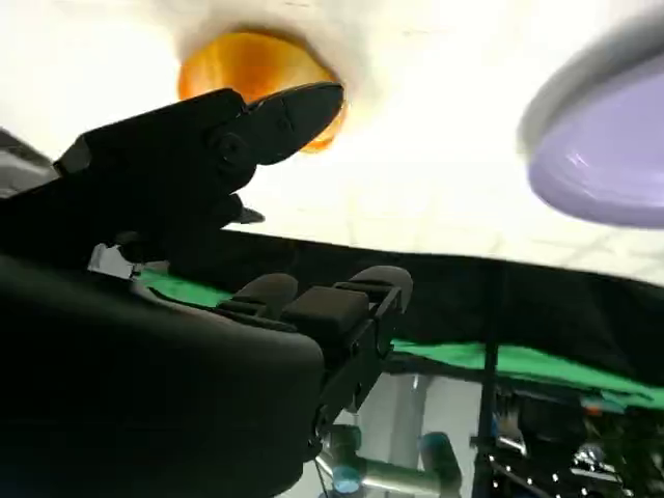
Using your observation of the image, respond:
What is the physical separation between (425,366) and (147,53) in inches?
39.85

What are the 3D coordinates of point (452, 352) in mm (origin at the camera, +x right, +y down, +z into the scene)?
(246, 203, 827)

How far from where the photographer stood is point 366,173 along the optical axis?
350mm

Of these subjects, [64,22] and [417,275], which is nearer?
[64,22]

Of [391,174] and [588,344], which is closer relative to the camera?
[391,174]

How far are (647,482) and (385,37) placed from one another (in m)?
4.74

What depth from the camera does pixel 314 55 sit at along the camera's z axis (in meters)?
0.22

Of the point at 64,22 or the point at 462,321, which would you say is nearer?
the point at 64,22

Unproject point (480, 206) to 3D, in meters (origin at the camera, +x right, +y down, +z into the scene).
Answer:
(0.140, -0.043, 0.382)

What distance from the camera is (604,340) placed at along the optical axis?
2.630 feet

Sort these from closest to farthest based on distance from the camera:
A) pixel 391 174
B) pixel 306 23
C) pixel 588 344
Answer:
pixel 306 23, pixel 391 174, pixel 588 344

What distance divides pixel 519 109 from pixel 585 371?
0.77 m

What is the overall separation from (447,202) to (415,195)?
3.3 centimetres

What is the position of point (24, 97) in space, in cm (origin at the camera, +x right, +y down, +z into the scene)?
(-23.6, -12.0, 30.9)

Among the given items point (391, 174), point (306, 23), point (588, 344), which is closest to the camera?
point (306, 23)

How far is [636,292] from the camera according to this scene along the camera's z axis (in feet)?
2.72

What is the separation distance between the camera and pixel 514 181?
326 millimetres

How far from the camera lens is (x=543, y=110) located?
0.784 feet

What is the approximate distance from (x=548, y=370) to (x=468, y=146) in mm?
759

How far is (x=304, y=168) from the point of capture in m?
0.36

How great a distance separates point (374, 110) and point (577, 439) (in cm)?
338.7

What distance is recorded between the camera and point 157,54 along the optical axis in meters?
0.24

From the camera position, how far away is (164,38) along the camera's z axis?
22.8cm
